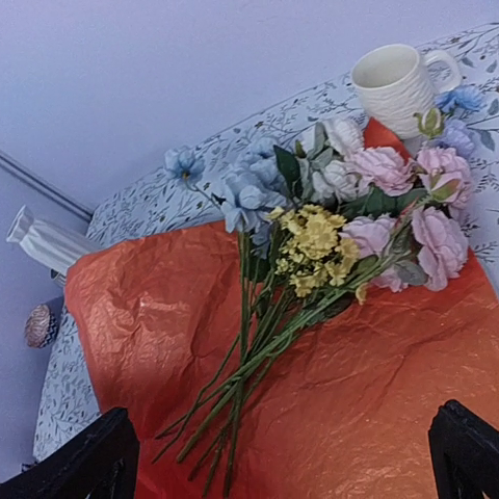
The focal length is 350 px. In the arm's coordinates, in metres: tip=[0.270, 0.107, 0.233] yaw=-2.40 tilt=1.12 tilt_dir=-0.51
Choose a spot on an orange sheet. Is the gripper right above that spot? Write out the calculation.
Orange sheet: pixel (338, 423)
Where the gripper would land: (432, 432)
Gap right in the picture ≈ -0.082 m
Gap up in the picture ≈ 0.020 m
Picture right, in the arm's axes = (cos(yaw), sin(yaw)) = (cos(-2.40), sin(-2.40)) = (-0.737, -0.675)
Picture up, in the arm's axes = (-sin(yaw), cos(yaw)) = (0.675, -0.737)
Move = gap right * picture right + gap up * picture up = -0.082 * (-0.737, -0.675) + 0.020 * (0.675, -0.737) = (0.074, 0.041) m
Goal = tip + move = (0.270, 0.107) + (0.074, 0.041) = (0.344, 0.148) m
Length of the move = sqrt(0.074^2 + 0.041^2) = 0.085 m
Lined up (within 0.02 m)? 0.085 >= 0.02, so no
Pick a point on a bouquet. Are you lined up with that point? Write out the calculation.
Bouquet: pixel (334, 217)
Where the gripper would land: (432, 432)
Gap right in the picture ≈ -0.040 m
Gap up in the picture ≈ 0.192 m
Picture right, in the arm's axes = (cos(yaw), sin(yaw)) = (cos(-2.40), sin(-2.40)) = (-0.737, -0.675)
Picture up, in the arm's axes = (-sin(yaw), cos(yaw)) = (0.675, -0.737)
Move = gap right * picture right + gap up * picture up = -0.040 * (-0.737, -0.675) + 0.192 * (0.675, -0.737) = (0.159, -0.115) m
Goal = tip + move = (0.270, 0.107) + (0.159, -0.115) = (0.429, -0.008) m
Length of the move = sqrt(0.159^2 + (-0.115)^2) = 0.196 m
Lined up (within 0.02 m)? 0.196 >= 0.02, so no
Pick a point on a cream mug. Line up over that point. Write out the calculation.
Cream mug: pixel (394, 67)
Where the gripper would land: (432, 432)
Gap right in the picture ≈ 0.071 m, after correcting for the viewing angle (in raw pixels, the point is left of the landing spot)
Gap up in the picture ≈ 0.387 m
Picture right, in the arm's axes = (cos(yaw), sin(yaw)) = (cos(-2.40), sin(-2.40)) = (-0.737, -0.675)
Picture up, in the arm's axes = (-sin(yaw), cos(yaw)) = (0.675, -0.737)
Move = gap right * picture right + gap up * picture up = 0.071 * (-0.737, -0.675) + 0.387 * (0.675, -0.737) = (0.209, -0.333) m
Goal = tip + move = (0.270, 0.107) + (0.209, -0.333) = (0.479, -0.226) m
Length of the move = sqrt(0.209^2 + (-0.333)^2) = 0.393 m
Lined up already (within 0.02 m)? 0.393 >= 0.02, so no
